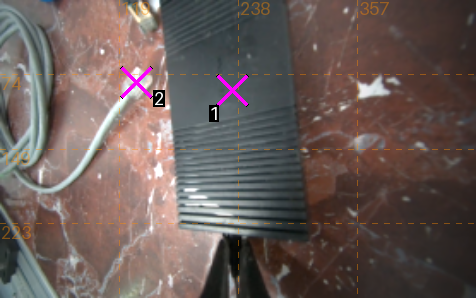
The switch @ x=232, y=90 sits 78 mm from the gripper's fingertips.
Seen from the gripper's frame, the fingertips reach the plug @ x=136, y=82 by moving 68 mm to the left, 73 mm up and 70 mm forward.
